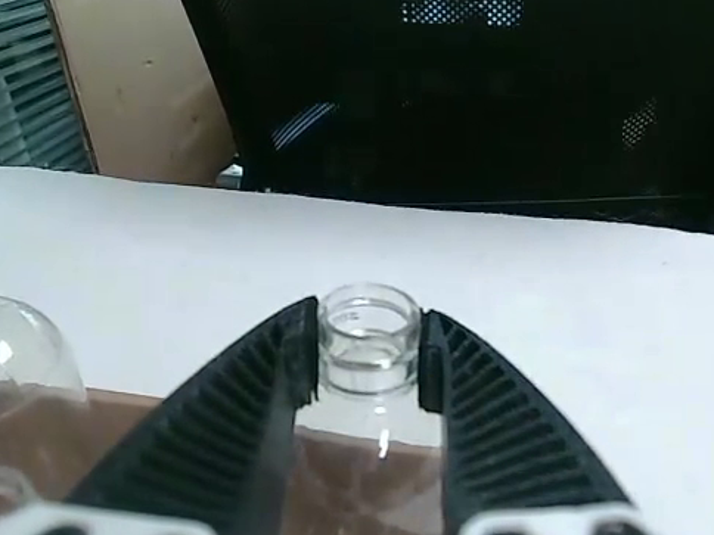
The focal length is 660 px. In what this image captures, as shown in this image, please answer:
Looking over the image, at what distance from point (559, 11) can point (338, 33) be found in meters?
0.148

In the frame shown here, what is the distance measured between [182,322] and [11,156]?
0.895 m

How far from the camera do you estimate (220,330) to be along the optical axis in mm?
299

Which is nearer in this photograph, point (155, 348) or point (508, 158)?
point (155, 348)

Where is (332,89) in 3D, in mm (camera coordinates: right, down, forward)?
(-18, -132, 486)

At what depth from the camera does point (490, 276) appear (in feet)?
1.062

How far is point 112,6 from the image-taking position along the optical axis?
1036mm

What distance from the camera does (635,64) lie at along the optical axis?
402 mm

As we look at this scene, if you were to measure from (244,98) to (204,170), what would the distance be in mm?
855

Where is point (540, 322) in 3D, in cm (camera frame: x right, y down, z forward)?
(8.2, 2.4, 29.3)

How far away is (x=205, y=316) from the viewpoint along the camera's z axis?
1.009 ft

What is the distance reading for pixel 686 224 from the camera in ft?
1.596

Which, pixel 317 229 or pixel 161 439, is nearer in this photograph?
pixel 161 439

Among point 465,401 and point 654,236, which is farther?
point 654,236

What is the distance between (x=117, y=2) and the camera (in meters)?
1.041

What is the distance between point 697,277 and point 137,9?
1026mm

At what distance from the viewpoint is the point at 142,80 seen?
1.132 m

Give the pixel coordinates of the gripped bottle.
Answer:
(371, 332)
